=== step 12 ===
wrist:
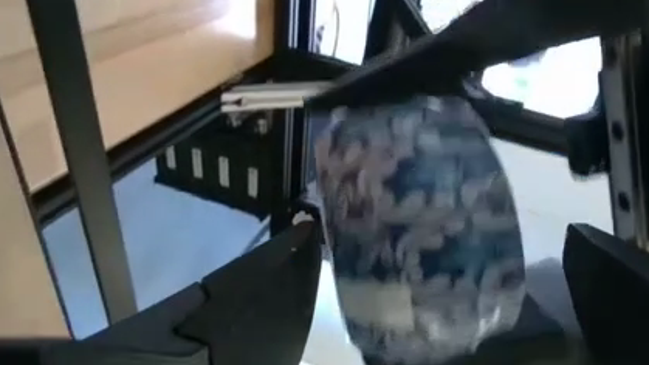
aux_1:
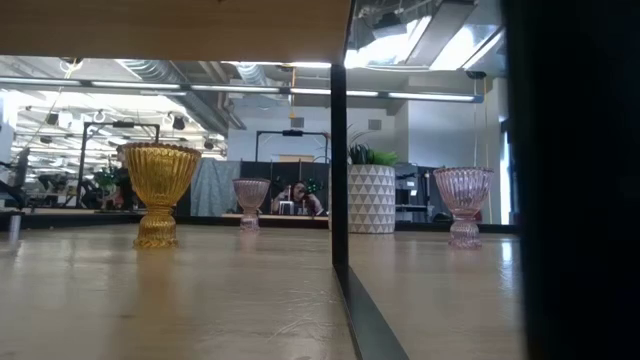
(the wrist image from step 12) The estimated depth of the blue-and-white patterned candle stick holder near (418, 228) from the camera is 9.5 cm.
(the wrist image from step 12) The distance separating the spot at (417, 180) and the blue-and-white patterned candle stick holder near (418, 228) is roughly 0.9 cm.
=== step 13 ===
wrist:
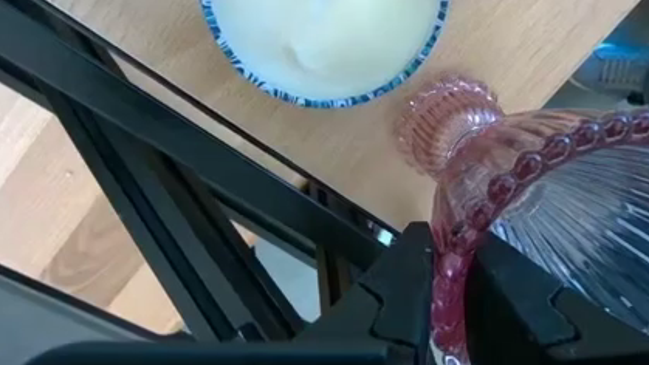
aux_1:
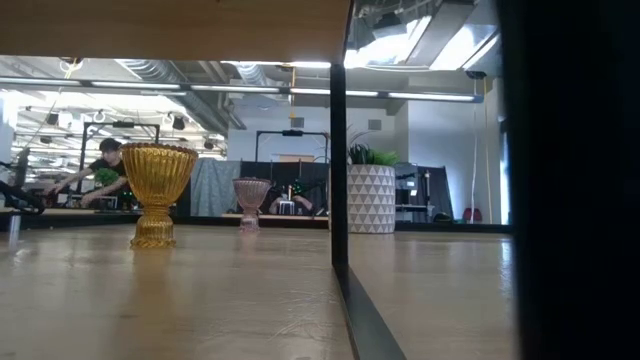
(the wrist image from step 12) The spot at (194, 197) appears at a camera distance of 76.1 cm.
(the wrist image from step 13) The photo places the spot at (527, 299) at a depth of 6.7 cm.
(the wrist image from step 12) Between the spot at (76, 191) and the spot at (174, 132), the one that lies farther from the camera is the spot at (174, 132).
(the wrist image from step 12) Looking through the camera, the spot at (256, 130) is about 67.1 cm away.
